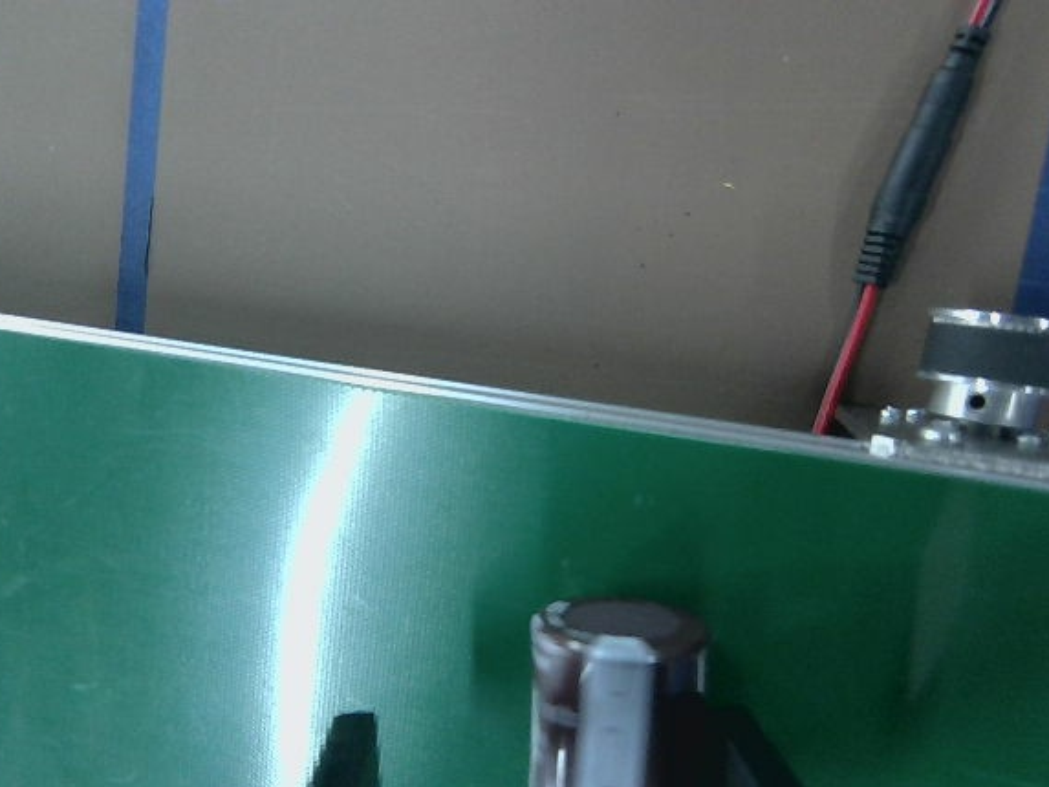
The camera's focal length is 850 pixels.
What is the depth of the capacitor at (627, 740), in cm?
14.7
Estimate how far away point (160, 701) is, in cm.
19.5
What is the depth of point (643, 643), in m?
0.14
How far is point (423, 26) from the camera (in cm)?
22.7
